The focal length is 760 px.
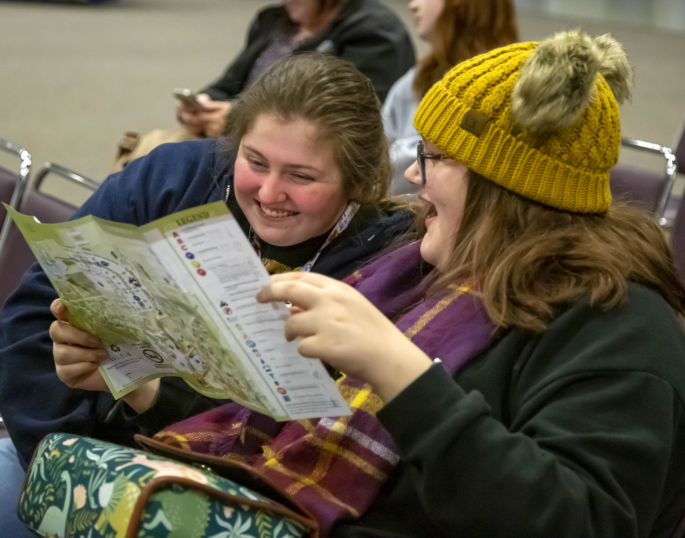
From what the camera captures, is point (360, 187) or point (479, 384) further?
point (360, 187)

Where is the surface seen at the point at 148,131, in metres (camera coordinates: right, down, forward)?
(-1.46, -1.03, 5.74)

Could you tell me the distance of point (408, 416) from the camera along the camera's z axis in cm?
94

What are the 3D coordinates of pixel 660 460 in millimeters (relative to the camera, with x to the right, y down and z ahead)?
(407, 245, 978)

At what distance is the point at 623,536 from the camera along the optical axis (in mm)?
995

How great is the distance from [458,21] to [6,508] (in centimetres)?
245

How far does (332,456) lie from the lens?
1.14m

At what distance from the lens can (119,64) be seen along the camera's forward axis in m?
7.57

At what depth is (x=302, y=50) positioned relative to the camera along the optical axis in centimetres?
307

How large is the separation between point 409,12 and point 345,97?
1006cm

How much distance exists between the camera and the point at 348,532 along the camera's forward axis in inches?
43.0

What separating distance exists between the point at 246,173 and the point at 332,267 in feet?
0.82

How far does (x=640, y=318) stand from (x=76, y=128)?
5500mm

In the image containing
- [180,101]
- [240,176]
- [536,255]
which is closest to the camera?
[536,255]

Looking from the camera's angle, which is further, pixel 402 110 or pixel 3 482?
pixel 402 110

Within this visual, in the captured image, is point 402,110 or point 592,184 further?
point 402,110

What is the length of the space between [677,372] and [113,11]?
1080 centimetres

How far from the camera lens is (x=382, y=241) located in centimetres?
155

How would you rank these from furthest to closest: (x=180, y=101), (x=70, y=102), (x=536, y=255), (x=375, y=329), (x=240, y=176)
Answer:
(x=70, y=102)
(x=180, y=101)
(x=240, y=176)
(x=536, y=255)
(x=375, y=329)

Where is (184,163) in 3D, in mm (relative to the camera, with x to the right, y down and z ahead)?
(-343, -229, 1652)

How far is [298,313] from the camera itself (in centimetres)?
95

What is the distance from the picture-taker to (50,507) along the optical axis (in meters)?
1.03

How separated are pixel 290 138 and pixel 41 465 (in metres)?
0.69
